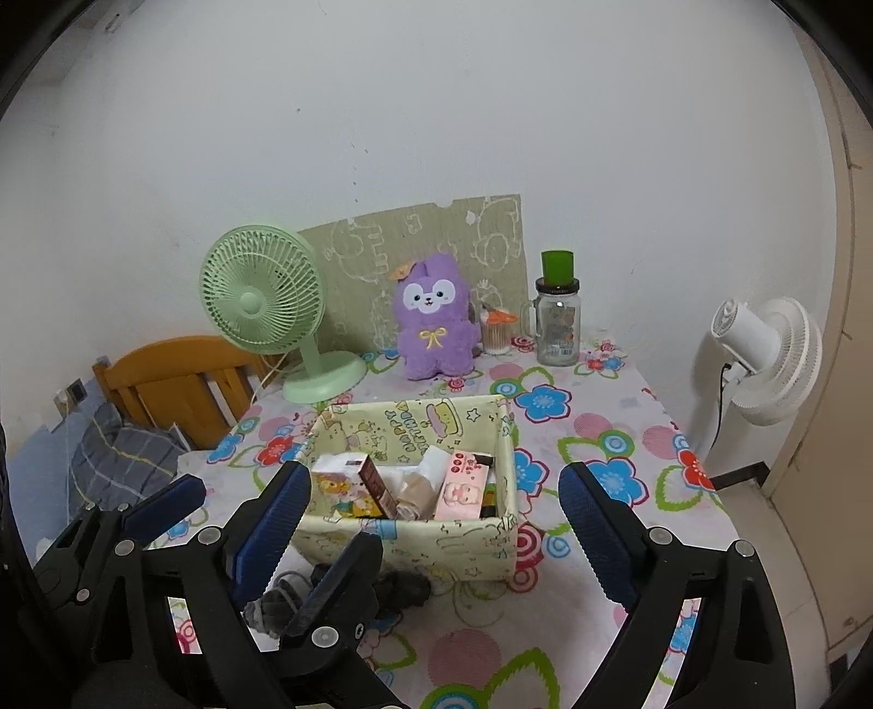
To separate the green cap at (x=557, y=267) from the green desk fan by inserting the gripper between them, on which side of the green desk fan does it enter in the image, left or right?
a) right b) left
Answer: a)
To stack the green desk fan on top of the purple plush toy, which way across the picture must the green desk fan be moved, left or right?
a) left b) right
Answer: b)
